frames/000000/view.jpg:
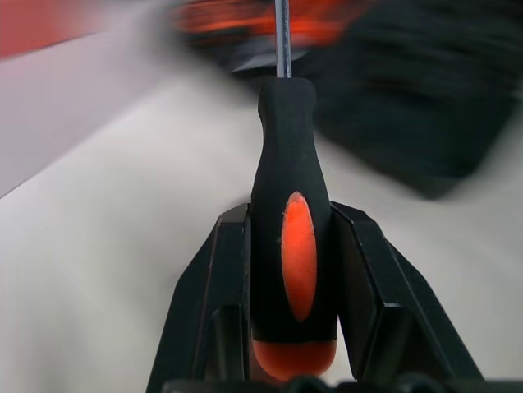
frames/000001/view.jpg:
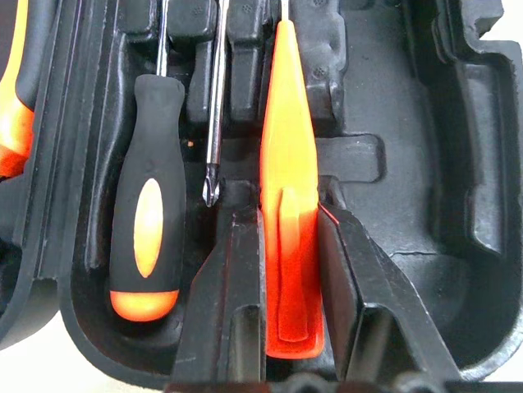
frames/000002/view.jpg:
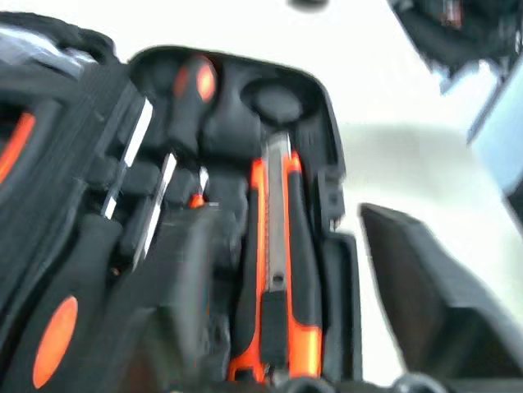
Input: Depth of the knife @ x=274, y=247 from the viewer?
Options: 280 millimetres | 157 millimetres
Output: 157 millimetres
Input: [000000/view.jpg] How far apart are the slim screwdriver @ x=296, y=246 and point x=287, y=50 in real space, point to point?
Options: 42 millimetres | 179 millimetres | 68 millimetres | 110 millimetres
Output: 68 millimetres
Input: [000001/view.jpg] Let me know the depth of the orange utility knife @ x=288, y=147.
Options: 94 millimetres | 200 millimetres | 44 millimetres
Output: 94 millimetres
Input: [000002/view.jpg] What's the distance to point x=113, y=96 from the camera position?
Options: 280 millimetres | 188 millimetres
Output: 188 millimetres
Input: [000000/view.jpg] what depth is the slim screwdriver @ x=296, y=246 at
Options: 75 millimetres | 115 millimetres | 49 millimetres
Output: 75 millimetres
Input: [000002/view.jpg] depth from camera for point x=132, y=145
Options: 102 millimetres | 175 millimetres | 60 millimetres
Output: 175 millimetres
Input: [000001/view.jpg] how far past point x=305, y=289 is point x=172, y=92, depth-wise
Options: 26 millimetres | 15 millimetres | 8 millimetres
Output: 26 millimetres
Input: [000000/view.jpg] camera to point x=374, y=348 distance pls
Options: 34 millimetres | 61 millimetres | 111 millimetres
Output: 61 millimetres
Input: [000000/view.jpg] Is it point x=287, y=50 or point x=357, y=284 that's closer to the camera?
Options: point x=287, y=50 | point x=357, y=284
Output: point x=357, y=284
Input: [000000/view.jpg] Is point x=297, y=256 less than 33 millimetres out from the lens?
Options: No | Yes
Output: No
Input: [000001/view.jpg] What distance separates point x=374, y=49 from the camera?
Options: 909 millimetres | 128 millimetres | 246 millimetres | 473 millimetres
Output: 128 millimetres
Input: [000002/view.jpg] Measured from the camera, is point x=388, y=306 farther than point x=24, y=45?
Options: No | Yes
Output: No
